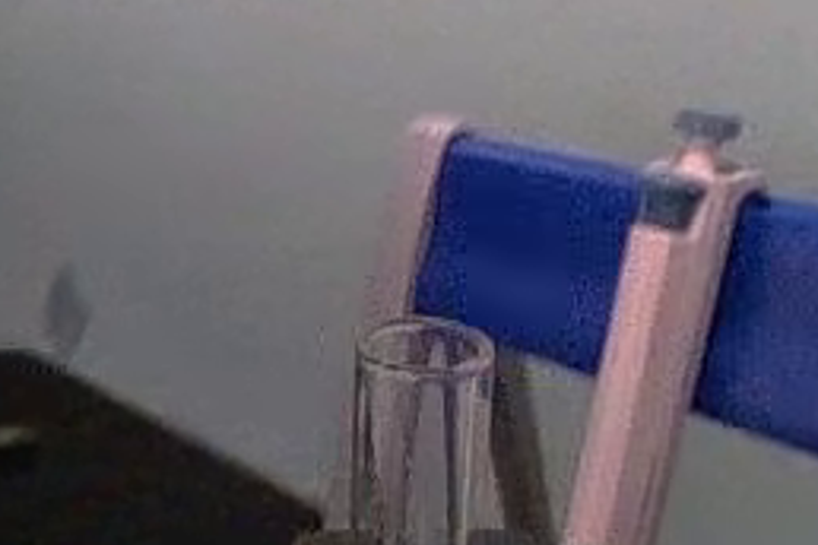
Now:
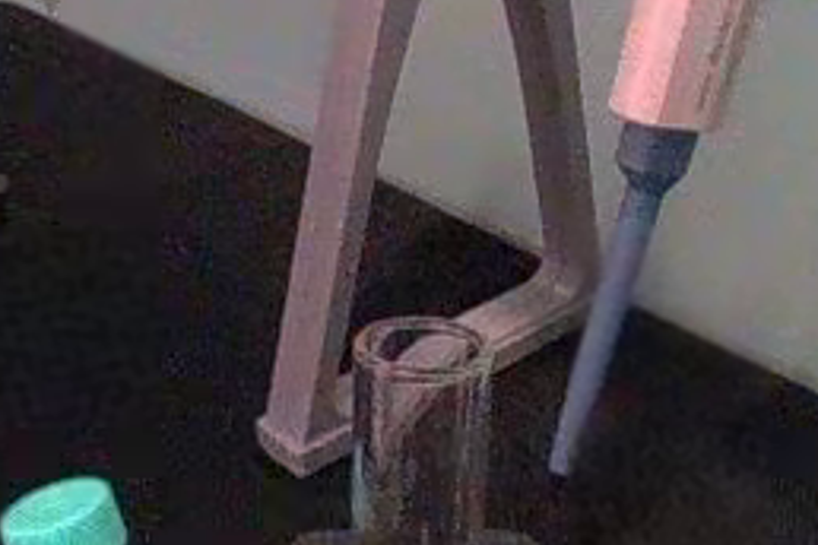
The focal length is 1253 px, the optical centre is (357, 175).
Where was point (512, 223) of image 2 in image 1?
out of view
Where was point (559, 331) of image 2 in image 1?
out of view
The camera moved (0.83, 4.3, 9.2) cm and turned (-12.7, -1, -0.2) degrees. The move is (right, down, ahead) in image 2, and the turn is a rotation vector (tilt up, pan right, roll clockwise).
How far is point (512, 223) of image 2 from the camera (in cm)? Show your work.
Same point in image 1: out of view, so can't triangulate
Estimated depth ≈ 57.9 cm
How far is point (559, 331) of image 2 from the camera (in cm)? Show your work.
Same point in image 1: out of view, so can't triangulate
Estimated depth ≈ 50.1 cm
